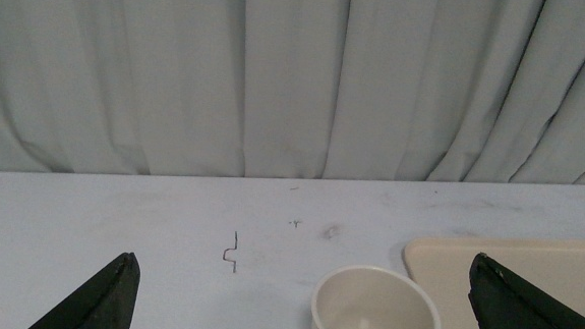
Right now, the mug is 314 mm from the gripper tips.
